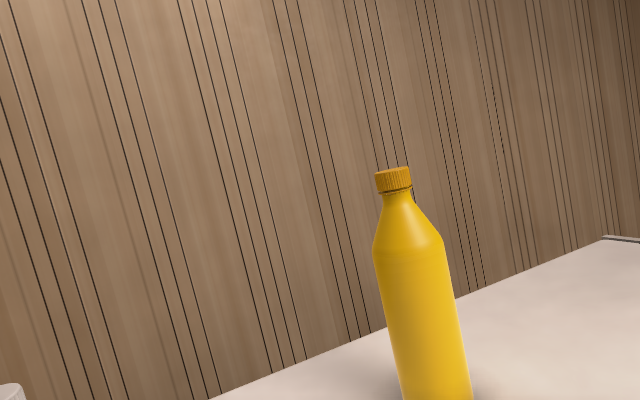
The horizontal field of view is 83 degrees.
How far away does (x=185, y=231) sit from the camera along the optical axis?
1.203 metres

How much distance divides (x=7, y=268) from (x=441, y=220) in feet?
4.899

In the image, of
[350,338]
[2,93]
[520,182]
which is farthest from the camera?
[520,182]

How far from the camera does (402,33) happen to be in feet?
4.753

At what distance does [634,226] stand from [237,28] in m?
2.191

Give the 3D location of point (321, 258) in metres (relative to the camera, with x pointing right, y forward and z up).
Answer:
(0.006, 1.362, -0.218)

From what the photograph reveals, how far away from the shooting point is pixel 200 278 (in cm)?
122.3

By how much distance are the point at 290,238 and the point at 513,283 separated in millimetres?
826

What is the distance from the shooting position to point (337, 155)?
4.501ft

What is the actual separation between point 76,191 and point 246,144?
533 mm

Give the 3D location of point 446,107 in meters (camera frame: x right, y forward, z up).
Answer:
(0.529, 1.526, 0.387)

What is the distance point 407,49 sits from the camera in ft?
4.783

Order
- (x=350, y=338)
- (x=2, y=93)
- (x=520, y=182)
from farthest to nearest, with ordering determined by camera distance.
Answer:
1. (x=520, y=182)
2. (x=350, y=338)
3. (x=2, y=93)

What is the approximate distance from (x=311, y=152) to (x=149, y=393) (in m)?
0.967

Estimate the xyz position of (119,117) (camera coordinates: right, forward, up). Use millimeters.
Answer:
(-622, 1132, 256)

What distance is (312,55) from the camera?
1330 mm

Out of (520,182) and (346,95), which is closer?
(346,95)

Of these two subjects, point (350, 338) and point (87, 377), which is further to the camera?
point (350, 338)

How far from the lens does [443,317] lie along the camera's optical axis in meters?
0.343

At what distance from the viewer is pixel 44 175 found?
107.2 centimetres

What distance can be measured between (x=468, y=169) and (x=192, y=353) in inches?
50.95

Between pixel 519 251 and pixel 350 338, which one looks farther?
pixel 519 251

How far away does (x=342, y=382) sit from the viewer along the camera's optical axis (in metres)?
0.455
